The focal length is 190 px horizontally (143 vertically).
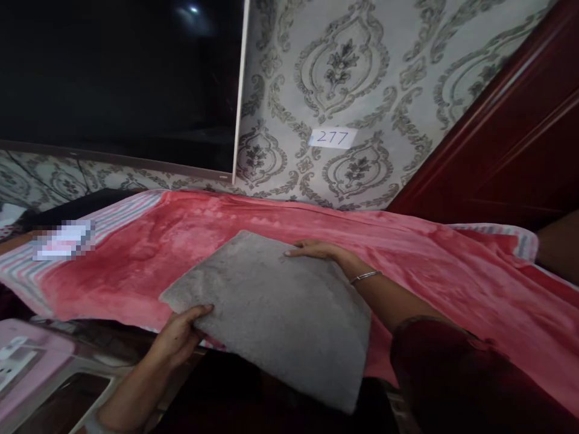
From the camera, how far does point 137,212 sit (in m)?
0.559

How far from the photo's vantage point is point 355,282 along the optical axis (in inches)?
14.51

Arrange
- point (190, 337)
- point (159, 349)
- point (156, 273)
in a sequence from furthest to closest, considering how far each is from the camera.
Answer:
point (156, 273) > point (190, 337) > point (159, 349)

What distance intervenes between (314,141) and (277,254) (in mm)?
476

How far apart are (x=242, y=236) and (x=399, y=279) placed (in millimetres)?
407

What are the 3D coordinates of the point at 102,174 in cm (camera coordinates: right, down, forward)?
(-82.3, -25.0, 71.3)

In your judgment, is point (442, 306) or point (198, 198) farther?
point (198, 198)

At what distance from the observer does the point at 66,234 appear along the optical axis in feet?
1.359

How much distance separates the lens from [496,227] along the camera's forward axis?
2.940 ft

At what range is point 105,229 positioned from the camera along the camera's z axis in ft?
1.517

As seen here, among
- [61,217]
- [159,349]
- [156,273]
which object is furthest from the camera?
[61,217]

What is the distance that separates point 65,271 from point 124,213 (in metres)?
0.285

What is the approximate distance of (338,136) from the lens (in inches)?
25.16

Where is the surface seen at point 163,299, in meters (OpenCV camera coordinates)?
(-0.213, 0.184, 0.294)

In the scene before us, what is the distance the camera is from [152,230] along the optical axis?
0.478 m

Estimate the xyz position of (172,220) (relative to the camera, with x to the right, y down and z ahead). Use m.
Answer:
(-0.356, 0.015, 0.534)

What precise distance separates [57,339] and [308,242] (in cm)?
72.4

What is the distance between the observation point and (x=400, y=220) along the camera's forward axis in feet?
2.702

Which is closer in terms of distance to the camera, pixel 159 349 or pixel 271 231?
pixel 159 349

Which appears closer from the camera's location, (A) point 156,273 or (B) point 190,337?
(B) point 190,337

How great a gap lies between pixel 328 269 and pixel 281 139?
0.527m

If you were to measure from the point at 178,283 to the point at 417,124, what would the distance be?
2.627 feet

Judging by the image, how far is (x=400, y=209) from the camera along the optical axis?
33.82 inches
